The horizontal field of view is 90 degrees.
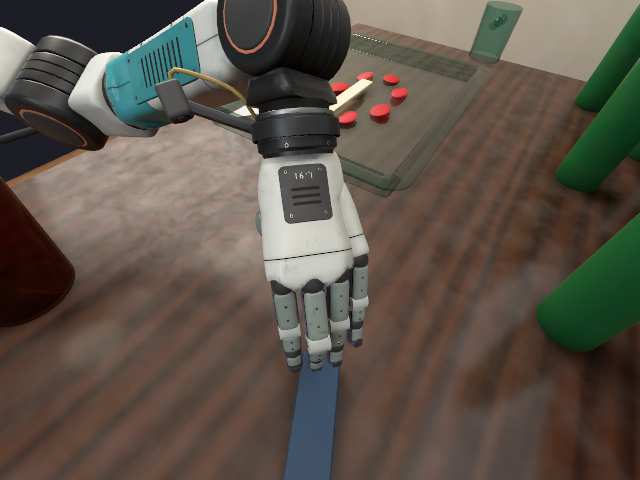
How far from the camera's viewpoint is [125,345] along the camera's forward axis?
0.351 metres

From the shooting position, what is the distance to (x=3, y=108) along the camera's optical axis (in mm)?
377

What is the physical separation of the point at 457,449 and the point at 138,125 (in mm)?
456

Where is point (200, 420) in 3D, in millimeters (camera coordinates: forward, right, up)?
(308, -114, -173)

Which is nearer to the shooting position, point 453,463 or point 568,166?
point 453,463

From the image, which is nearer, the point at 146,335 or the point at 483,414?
the point at 483,414

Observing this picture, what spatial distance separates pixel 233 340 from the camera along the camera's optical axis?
0.362 metres

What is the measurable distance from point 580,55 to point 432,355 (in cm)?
194.2

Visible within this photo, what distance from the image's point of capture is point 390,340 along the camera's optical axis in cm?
37.4

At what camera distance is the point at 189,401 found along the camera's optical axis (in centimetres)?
31.8

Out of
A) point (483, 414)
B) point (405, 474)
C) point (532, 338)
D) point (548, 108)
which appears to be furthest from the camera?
point (548, 108)

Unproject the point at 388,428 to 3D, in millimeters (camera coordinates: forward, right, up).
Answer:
(314, 67, -184)

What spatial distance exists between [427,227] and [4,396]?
1.763 ft

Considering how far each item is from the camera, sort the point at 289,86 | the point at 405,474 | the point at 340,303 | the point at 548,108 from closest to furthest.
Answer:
the point at 289,86, the point at 340,303, the point at 405,474, the point at 548,108

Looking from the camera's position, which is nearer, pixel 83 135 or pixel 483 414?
pixel 483 414

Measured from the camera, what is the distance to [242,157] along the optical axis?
0.592 meters

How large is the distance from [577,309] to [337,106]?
1.856ft

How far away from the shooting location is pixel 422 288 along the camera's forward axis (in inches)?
16.75

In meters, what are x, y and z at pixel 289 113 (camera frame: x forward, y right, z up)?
(0.211, -0.020, 0.083)

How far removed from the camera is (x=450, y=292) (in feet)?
1.392

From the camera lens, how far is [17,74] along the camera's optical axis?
35.7 centimetres

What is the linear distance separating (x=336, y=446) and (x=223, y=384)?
127 millimetres

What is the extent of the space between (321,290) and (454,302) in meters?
0.260
